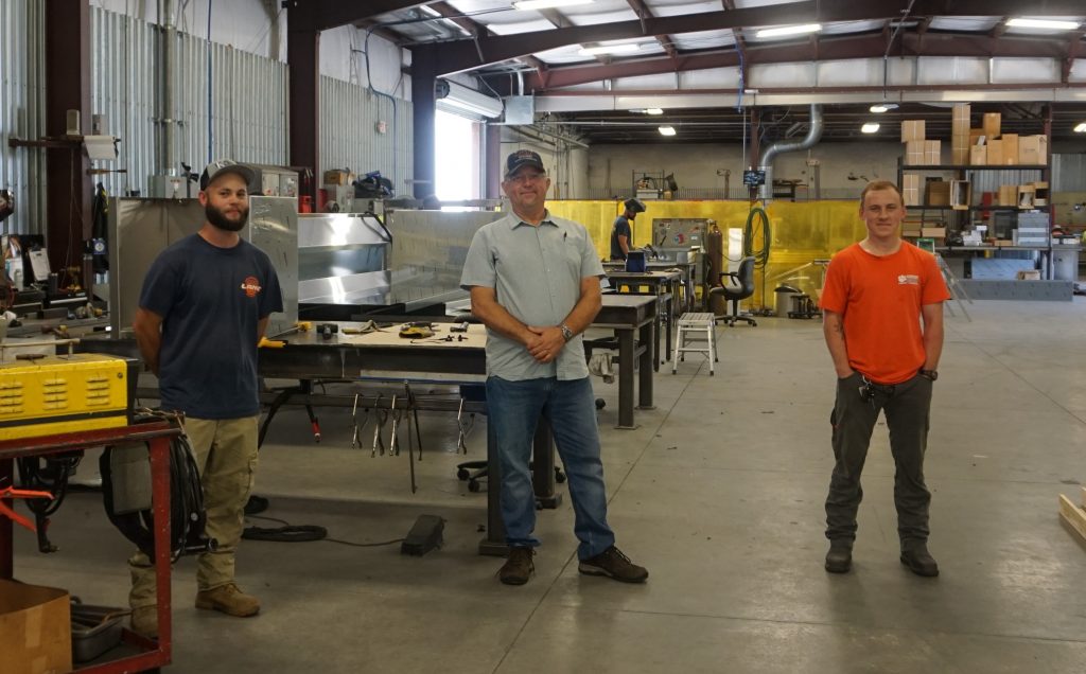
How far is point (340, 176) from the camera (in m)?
12.219
